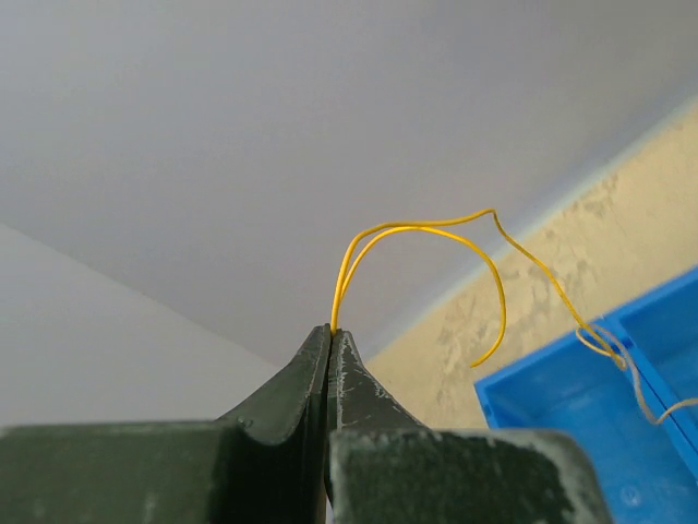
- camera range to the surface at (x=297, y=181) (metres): 0.595
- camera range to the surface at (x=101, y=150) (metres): 0.523
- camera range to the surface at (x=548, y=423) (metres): 0.506
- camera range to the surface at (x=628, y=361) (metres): 0.382
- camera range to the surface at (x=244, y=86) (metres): 0.514
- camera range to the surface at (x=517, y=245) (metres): 0.656
